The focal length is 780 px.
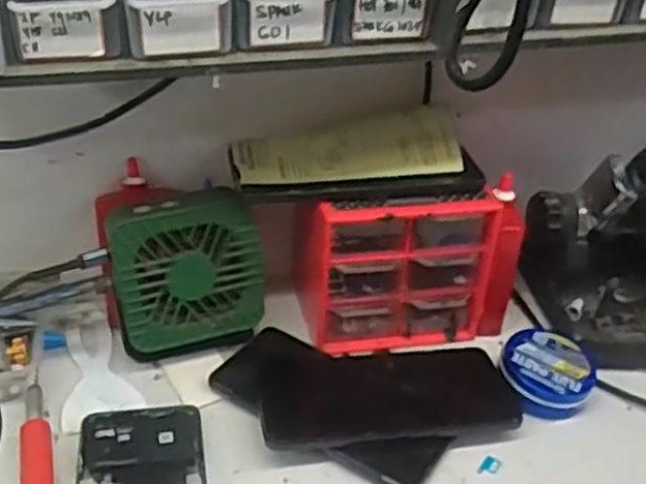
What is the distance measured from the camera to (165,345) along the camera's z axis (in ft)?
1.747

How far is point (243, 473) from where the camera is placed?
0.478 meters

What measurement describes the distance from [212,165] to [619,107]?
345 mm

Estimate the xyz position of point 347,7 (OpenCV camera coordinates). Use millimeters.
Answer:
(13, -123, 412)

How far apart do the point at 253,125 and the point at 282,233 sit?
0.119 m

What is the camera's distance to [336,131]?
547 mm

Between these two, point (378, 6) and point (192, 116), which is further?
point (192, 116)

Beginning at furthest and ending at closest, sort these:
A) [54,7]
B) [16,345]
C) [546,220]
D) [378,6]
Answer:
[546,220], [16,345], [378,6], [54,7]

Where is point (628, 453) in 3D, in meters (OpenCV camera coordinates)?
(0.194, 0.134, 0.506)

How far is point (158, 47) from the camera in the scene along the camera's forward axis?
39.2cm

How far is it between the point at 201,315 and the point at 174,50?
20.3cm

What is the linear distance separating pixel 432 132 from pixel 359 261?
102 mm

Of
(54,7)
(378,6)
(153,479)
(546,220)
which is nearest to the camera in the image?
(54,7)

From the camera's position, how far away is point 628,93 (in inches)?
25.55

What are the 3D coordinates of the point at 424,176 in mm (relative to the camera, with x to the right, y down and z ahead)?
(69, -45, 534)

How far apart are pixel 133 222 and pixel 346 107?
0.172 metres

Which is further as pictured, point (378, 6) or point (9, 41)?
point (378, 6)

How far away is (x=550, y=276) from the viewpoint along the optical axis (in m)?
0.599

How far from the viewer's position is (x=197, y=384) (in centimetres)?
53.0

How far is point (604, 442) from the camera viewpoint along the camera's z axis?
20.26 inches

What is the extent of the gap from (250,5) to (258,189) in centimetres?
14.1

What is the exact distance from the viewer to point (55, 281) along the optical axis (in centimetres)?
56.4

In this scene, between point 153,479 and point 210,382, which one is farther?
point 210,382
